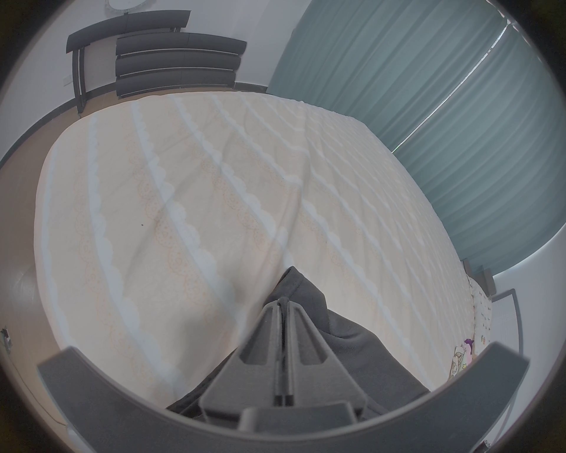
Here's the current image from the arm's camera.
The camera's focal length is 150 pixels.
camera-to-spot at (x=346, y=256) distance: 19.7 centimetres
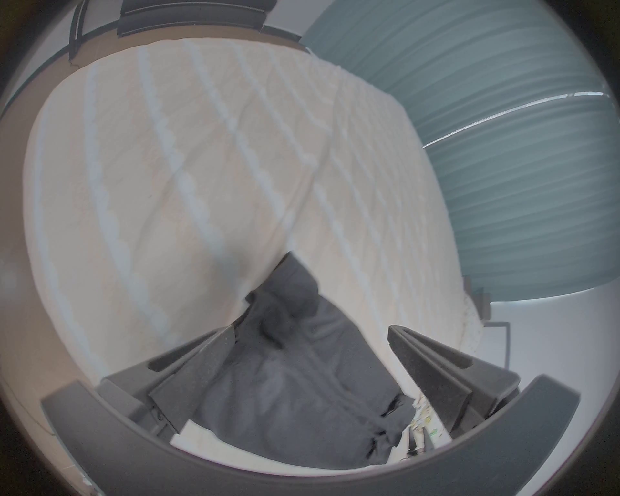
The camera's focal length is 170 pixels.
camera-to-spot at (x=283, y=242) distance: 18.0 centimetres
